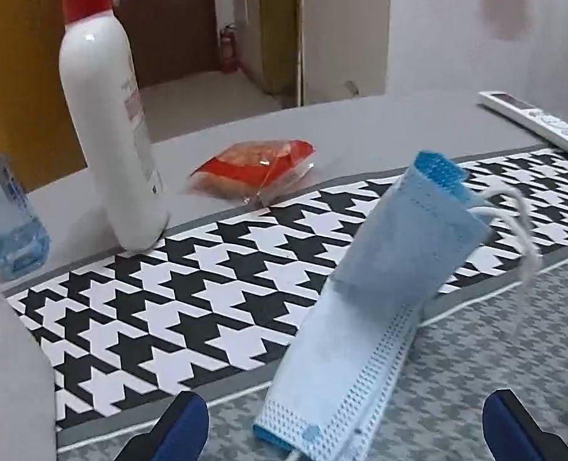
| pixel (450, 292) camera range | 18.7cm |
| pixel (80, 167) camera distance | 186.9cm |
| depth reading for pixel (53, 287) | 22.5cm |
